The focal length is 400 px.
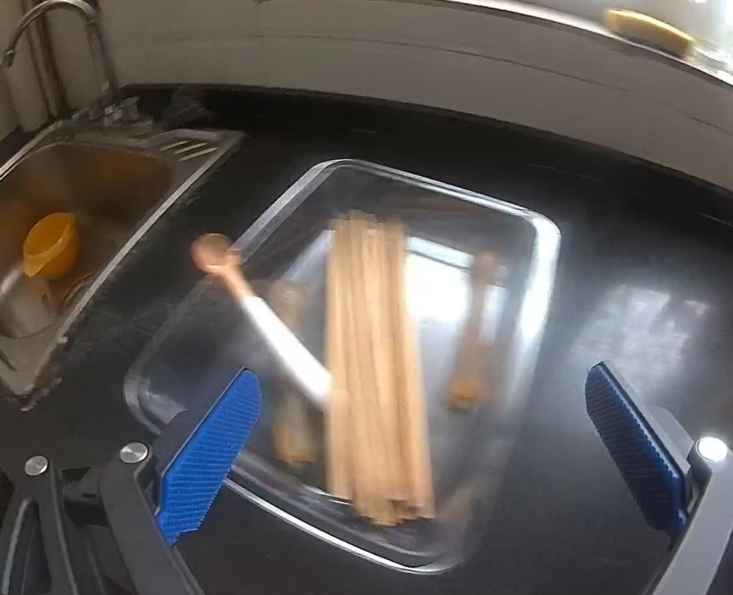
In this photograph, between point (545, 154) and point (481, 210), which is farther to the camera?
point (545, 154)

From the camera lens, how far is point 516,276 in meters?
0.308

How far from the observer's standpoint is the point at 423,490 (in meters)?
0.209

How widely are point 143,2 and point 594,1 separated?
63.2 centimetres

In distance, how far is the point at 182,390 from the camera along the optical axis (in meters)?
0.242

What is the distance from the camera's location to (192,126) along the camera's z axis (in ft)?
1.558

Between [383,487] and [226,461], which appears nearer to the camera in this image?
[226,461]

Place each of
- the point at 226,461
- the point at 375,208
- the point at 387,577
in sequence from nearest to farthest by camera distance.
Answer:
the point at 226,461 < the point at 387,577 < the point at 375,208

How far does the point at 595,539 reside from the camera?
0.185 m

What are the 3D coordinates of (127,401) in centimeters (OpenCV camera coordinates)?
(-14.1, 6.3, 20.1)

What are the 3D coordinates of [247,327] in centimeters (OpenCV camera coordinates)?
(-8.7, 2.3, 28.5)

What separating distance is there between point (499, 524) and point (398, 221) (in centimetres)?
25.5

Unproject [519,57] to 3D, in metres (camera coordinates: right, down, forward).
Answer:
(0.159, -0.255, 0.352)

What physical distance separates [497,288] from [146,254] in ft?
1.030

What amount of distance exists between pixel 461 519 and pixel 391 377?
0.348 ft

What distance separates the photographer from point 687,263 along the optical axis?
1.058 ft

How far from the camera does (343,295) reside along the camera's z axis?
0.992ft

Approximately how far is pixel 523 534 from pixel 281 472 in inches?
5.77

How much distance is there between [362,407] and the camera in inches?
9.73

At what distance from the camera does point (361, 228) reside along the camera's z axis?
343mm

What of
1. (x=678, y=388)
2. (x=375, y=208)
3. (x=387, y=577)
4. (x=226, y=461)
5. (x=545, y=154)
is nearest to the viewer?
(x=226, y=461)

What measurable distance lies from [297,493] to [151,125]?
1.643ft

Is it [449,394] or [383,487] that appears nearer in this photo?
[383,487]
